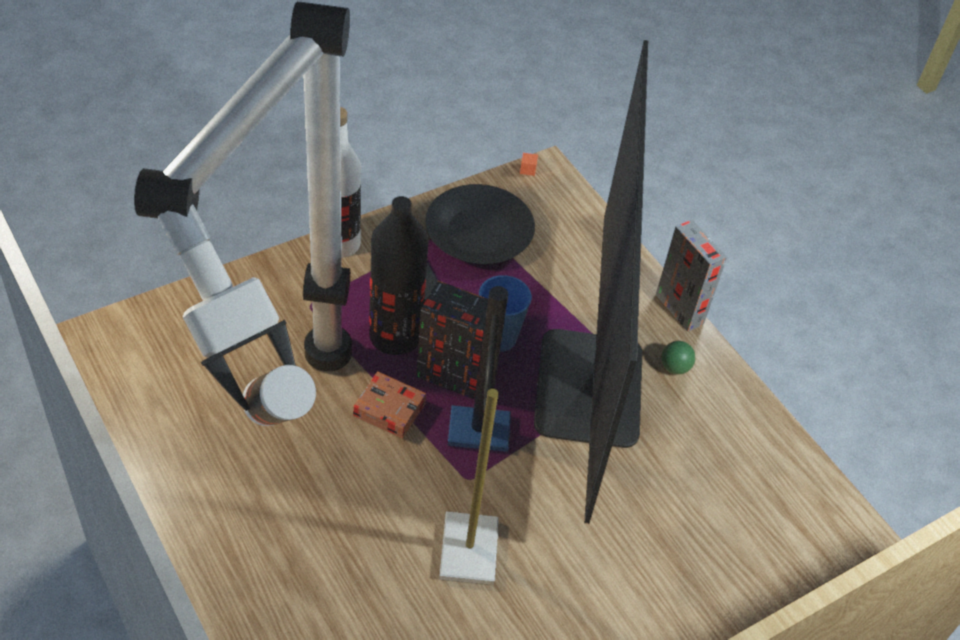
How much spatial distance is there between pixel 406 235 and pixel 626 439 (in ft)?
1.570

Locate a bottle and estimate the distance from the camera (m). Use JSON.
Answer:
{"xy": [397, 280], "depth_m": 1.924}

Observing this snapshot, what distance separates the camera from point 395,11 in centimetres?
375.4

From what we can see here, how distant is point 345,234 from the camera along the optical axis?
215.1cm

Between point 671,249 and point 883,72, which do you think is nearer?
point 671,249

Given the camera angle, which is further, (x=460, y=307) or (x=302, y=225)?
(x=302, y=225)

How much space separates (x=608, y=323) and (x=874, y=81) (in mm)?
2256

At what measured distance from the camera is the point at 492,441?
1956 mm

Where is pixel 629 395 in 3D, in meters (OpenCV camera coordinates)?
(0.244, 0.123, 2.041)

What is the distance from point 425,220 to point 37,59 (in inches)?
69.87

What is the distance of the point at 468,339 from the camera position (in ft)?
6.285

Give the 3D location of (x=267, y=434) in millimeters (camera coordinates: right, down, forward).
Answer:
(-331, 178, 1949)

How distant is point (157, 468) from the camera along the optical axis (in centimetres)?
189.4

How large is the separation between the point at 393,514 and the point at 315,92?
651 millimetres

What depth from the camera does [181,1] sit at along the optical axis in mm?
3701

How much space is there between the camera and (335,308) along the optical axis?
1.940m

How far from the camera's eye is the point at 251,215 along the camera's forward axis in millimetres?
3176

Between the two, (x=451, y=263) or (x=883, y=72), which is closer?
(x=451, y=263)
